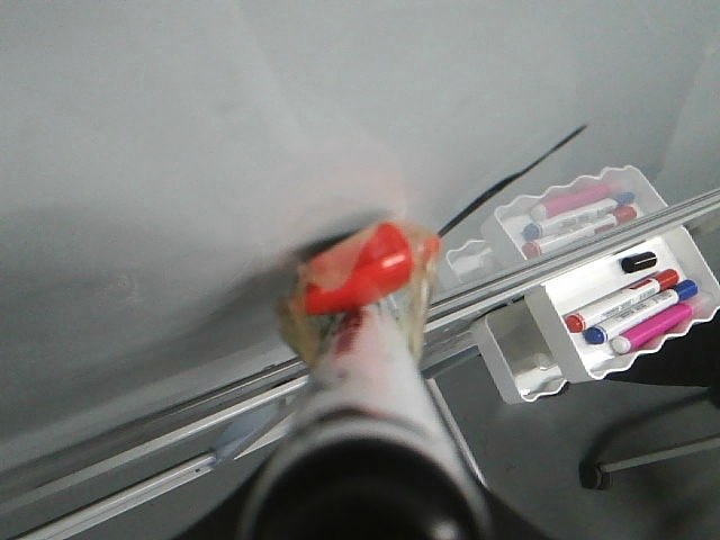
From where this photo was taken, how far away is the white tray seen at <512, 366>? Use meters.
0.523 metres
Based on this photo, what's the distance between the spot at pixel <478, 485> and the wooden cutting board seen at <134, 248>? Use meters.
Not in frame
